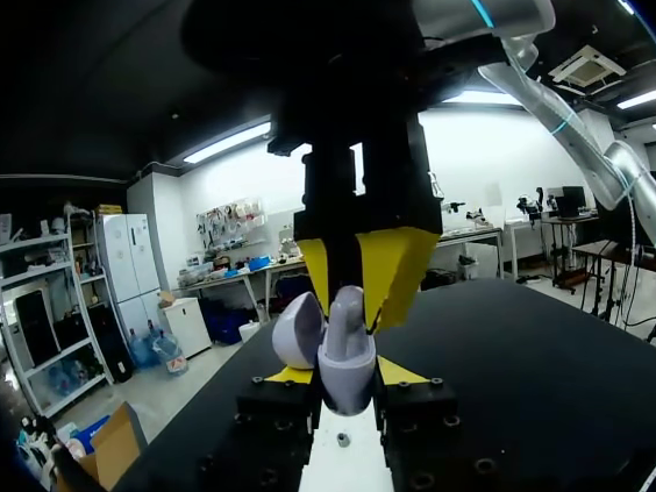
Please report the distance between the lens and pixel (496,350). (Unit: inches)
Pixel (496,350) is at a depth of 10.6 inches.
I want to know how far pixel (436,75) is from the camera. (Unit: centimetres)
Along the camera's viewing axis, pixel (436,75) is 6.6 centimetres out.
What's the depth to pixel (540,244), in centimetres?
Looking through the camera, pixel (540,244) is about 269.3 centimetres away.
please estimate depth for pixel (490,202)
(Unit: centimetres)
Seen from the camera, pixel (490,202) lies at a depth of 264.1 centimetres.
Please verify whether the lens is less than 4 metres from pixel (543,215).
yes
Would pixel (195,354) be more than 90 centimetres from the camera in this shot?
yes
